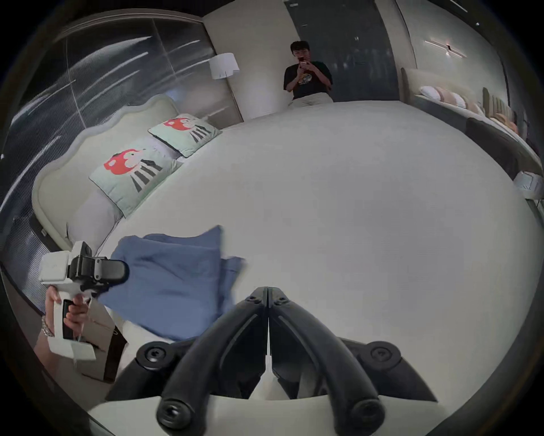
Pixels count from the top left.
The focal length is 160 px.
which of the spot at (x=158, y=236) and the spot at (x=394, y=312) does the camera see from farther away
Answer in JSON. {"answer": "spot at (x=158, y=236)"}
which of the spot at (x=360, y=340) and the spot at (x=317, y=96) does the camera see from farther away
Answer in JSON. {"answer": "spot at (x=317, y=96)"}
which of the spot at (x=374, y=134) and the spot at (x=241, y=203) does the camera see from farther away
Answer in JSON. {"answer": "spot at (x=374, y=134)"}
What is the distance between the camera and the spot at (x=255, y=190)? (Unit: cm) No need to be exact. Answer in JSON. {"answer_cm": 33}
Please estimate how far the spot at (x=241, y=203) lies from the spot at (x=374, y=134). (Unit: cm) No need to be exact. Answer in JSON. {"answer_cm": 43}
